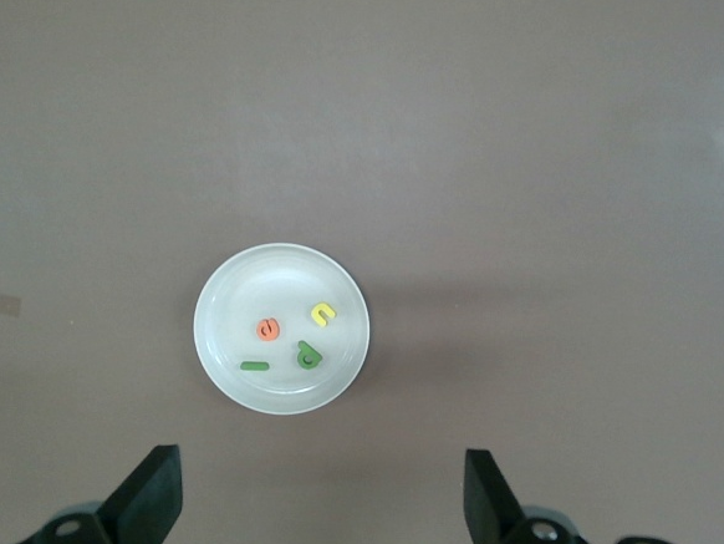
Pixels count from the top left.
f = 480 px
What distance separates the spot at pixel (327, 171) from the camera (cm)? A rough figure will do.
approximately 54 cm
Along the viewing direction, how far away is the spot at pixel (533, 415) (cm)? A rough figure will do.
approximately 58 cm
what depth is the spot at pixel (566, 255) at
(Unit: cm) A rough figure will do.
approximately 56 cm
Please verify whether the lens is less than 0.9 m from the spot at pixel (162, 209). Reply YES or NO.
YES
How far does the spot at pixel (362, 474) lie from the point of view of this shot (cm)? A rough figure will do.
approximately 59 cm
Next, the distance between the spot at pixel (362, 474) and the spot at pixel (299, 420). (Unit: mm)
approximately 106 mm
